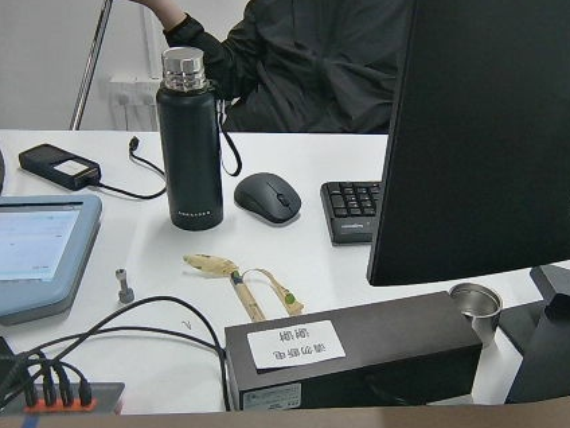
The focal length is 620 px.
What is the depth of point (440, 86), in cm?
41.8
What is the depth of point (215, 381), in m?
0.608
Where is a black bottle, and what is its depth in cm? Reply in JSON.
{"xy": [184, 96], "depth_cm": 72.2}
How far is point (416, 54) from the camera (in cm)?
39.9
